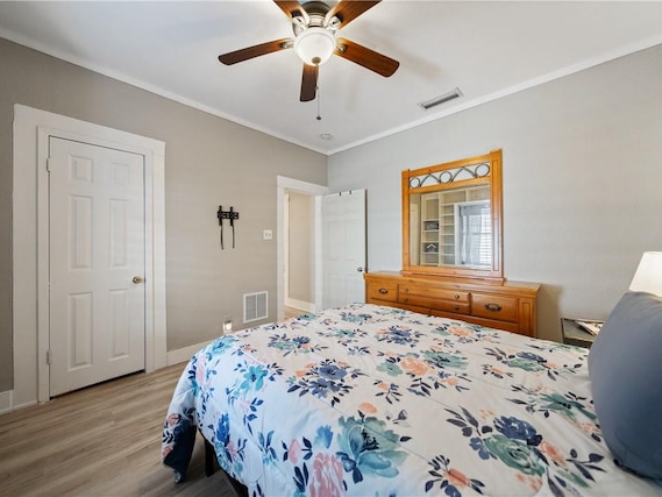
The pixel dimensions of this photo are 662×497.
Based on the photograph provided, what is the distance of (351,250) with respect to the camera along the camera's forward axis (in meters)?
3.90

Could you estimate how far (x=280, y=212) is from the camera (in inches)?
144

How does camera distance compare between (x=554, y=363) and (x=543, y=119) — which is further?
(x=543, y=119)

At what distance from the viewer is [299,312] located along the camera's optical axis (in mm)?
5066

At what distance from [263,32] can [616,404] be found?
100 inches

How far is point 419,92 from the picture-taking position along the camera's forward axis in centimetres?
270

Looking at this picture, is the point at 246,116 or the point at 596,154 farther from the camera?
the point at 246,116

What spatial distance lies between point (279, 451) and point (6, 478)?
169 cm

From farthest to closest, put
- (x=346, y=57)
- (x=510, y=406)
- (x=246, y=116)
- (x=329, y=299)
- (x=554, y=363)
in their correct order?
(x=329, y=299) → (x=246, y=116) → (x=346, y=57) → (x=554, y=363) → (x=510, y=406)

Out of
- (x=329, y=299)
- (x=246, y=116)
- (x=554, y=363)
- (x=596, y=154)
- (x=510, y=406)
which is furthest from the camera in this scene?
(x=329, y=299)

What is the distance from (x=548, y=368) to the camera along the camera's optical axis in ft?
3.89

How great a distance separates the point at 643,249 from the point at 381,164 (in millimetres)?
2548

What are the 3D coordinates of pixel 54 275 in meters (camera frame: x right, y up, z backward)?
(-2.15, -0.21, -2.06)

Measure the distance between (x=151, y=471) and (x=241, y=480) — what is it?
81 centimetres

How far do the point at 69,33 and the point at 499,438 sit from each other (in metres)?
3.29

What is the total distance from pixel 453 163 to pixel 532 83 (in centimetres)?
90

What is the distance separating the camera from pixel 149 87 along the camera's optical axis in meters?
2.53

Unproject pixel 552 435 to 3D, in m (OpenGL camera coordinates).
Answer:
(0.61, -0.52, -0.78)

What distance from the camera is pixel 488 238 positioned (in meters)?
2.82

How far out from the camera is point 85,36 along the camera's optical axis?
1918 millimetres

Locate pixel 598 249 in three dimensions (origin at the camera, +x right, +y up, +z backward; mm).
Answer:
(2157, -9, -2284)

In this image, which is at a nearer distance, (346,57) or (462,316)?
(346,57)

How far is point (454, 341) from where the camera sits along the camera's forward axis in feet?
4.89
